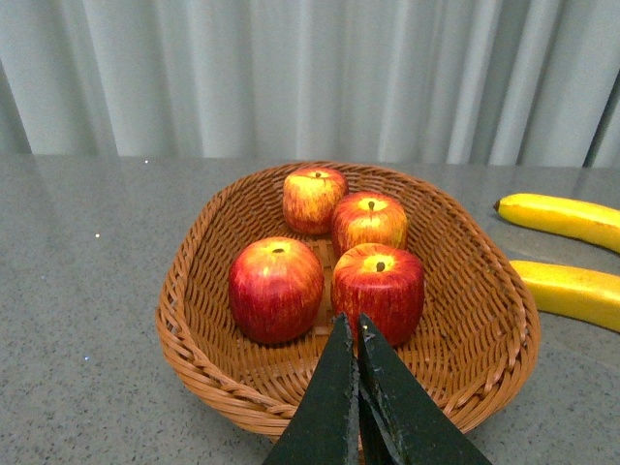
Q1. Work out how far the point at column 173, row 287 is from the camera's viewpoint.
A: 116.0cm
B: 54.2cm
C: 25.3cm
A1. C

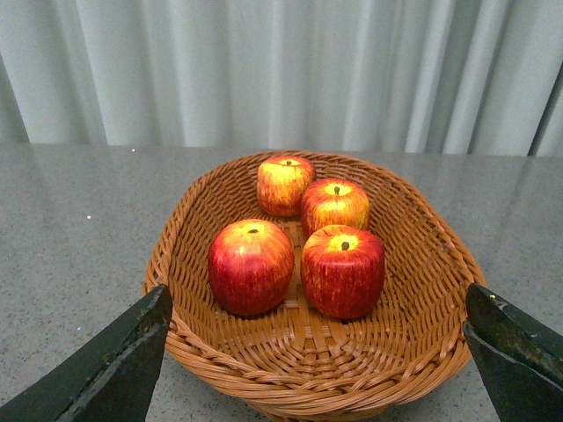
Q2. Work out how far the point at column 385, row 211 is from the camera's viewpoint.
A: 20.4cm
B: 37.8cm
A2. B

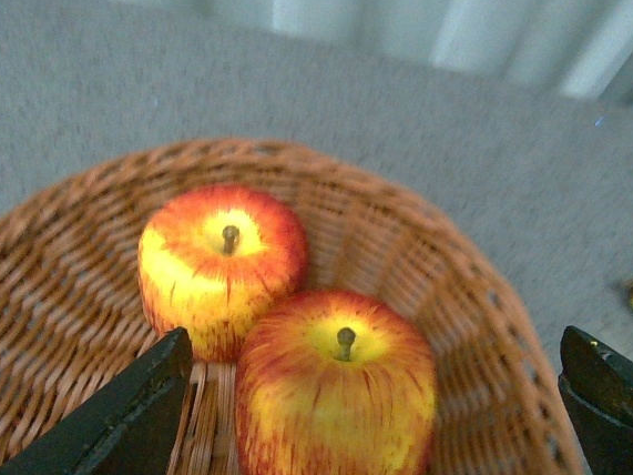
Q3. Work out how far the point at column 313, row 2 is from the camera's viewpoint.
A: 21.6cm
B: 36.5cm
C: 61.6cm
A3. B

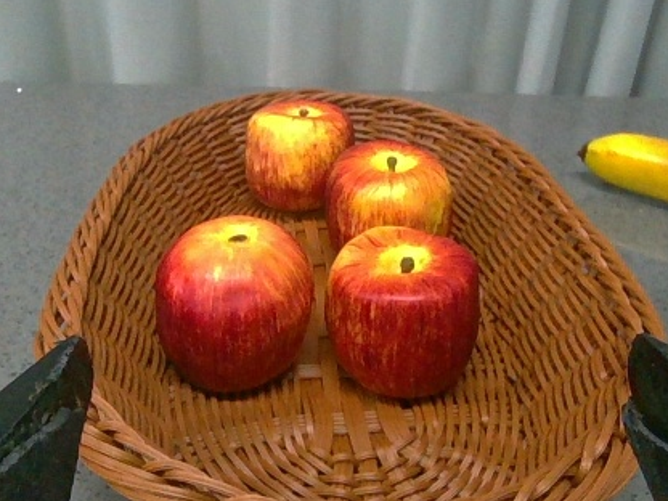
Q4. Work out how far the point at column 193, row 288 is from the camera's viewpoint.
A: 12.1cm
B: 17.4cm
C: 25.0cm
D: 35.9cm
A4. C

